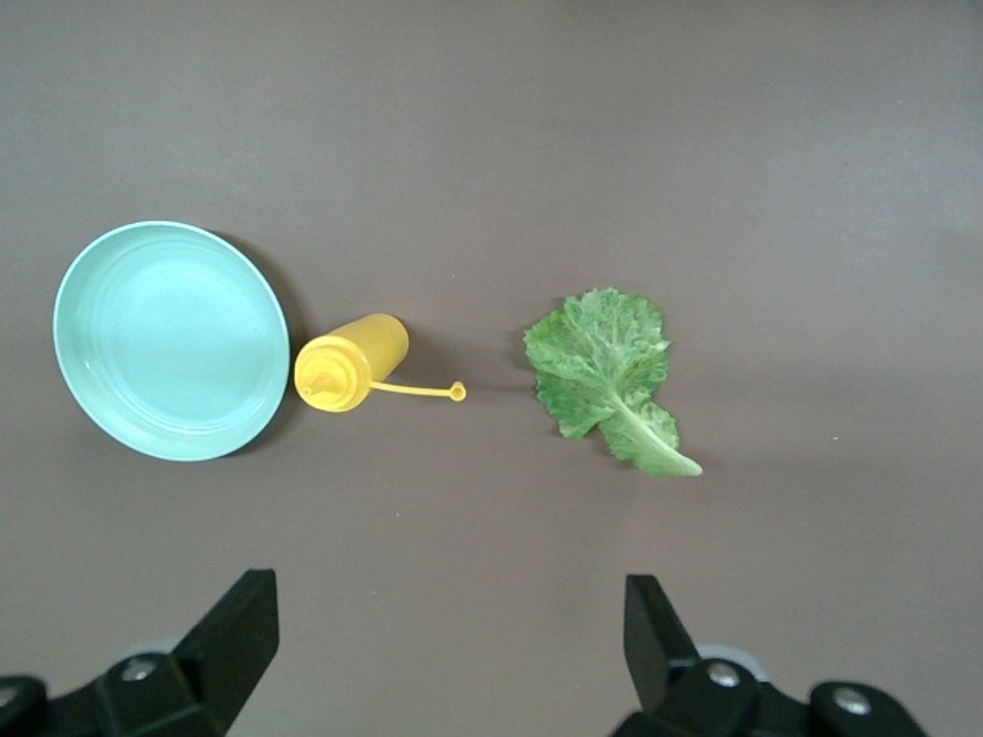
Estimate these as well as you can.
To push the mint-green plate @ (172, 346) off the nearer of the photo's left and right edges, which side of it do I poke, left or right?
(a) right (b) left

a

To push the yellow squeeze bottle @ (343, 364) toward the green lettuce leaf, should I put my hand on the left or right side of the yellow squeeze bottle @ (343, 364), as seen from the camera?
(a) left (b) right

a

With a horizontal ruler's zero at the left edge of the photo, which has the larger reading, the green lettuce leaf or the yellow squeeze bottle @ (343, 364)?
(a) the green lettuce leaf (b) the yellow squeeze bottle

a

